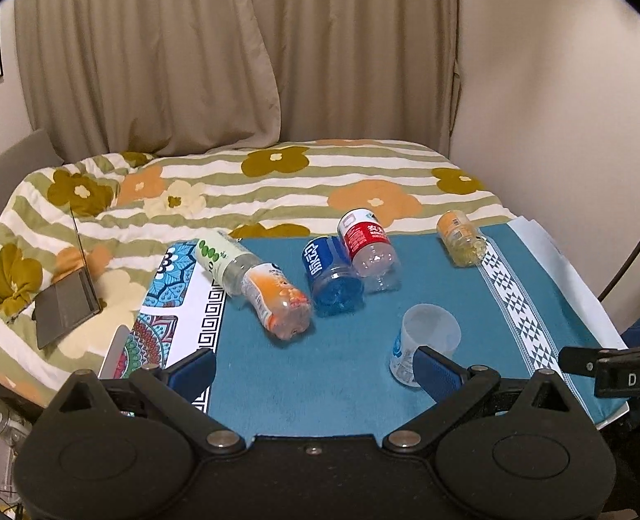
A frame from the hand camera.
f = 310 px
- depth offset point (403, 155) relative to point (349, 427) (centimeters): 95.0
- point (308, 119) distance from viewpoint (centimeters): 141.4
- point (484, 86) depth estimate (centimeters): 104.7
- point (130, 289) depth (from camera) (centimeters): 68.3
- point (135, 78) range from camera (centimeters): 108.6
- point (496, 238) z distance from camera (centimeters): 51.9
